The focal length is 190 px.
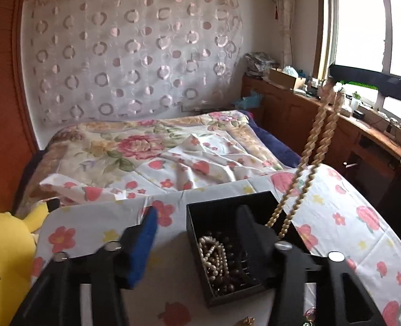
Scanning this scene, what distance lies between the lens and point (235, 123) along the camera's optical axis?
4.150 ft

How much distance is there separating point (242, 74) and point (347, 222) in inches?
84.36

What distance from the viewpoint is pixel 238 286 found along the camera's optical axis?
18.2 cm

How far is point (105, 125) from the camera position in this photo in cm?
113.9

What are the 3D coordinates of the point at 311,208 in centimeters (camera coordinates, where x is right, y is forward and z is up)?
(21.5, 31.2, -8.8)

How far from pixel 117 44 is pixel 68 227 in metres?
1.797

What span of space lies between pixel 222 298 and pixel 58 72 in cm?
208.5

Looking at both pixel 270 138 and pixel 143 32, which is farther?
pixel 143 32

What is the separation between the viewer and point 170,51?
1641mm

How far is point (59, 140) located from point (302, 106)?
6.088 ft

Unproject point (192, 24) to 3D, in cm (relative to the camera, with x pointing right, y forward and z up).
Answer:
(-8.0, 154.2, 140.4)

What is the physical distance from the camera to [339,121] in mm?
1093

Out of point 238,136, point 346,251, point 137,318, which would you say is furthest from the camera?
point 238,136

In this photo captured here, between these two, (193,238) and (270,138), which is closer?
(193,238)

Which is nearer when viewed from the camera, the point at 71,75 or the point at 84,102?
the point at 71,75

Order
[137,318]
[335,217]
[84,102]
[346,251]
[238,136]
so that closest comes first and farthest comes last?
1. [137,318]
2. [346,251]
3. [335,217]
4. [238,136]
5. [84,102]

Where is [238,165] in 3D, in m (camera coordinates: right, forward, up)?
(0.177, 0.856, -0.010)

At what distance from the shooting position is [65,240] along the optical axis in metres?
0.220

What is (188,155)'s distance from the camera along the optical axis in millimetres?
904

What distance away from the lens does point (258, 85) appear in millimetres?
1862

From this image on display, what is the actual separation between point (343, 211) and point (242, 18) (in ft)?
7.236

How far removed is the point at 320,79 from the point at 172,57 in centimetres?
157.8

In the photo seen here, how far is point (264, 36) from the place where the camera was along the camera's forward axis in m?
1.843
